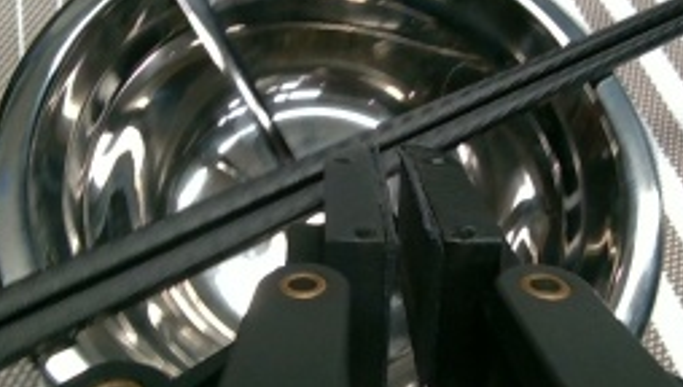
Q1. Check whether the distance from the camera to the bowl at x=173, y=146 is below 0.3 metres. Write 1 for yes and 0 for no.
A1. 1

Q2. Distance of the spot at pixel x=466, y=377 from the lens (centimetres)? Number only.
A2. 8.0

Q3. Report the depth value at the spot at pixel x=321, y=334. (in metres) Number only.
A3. 0.064

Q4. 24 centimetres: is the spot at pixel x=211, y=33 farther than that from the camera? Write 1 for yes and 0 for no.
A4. 0

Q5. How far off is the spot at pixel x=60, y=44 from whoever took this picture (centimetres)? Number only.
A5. 12.4

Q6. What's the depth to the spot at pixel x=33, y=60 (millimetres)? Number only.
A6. 121

